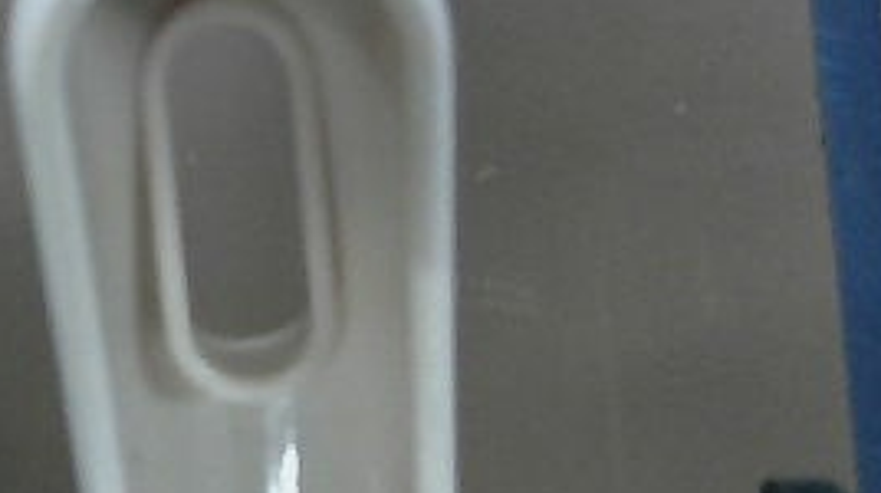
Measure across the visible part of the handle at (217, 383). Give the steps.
Physical size ≈ 5.2 cm
Opposite edges: (62, 384), (447, 382)
Size in pixels = √((447 − 62)² + (384 − 382)²) = 385 px
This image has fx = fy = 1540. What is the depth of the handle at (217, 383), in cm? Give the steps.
Depth = focal length × physical size / size in pixels = 1540 × 5.2 / 385 = 20.8 cm
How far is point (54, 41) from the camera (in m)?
0.196
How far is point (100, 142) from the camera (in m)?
0.201
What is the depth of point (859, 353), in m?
0.215
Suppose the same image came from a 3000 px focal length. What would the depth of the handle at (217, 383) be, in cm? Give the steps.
Depth = focal length × physical size / size in pixels = 3000 × 5.2 / 385 = 40.5 cm
